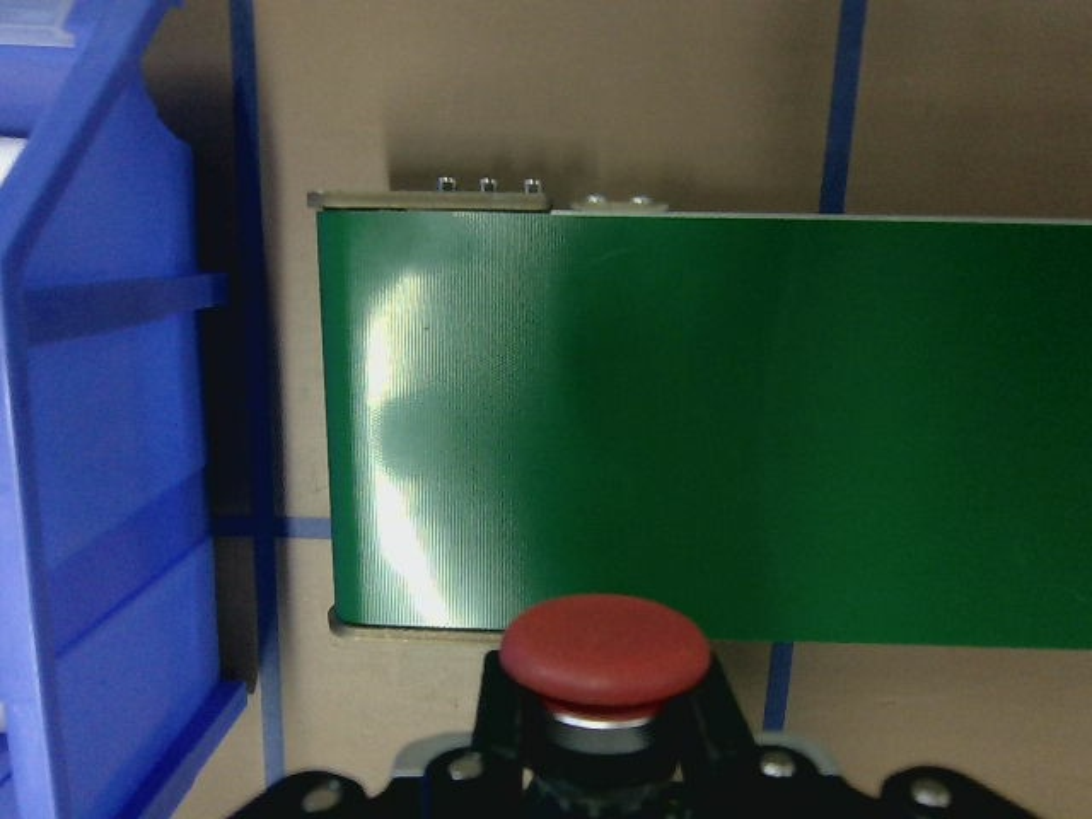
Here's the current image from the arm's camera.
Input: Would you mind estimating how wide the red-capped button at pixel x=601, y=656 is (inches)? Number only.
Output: 1.4
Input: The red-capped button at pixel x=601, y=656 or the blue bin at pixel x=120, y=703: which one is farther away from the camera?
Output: blue bin
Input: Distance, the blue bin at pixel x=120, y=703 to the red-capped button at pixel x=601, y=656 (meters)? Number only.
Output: 0.234
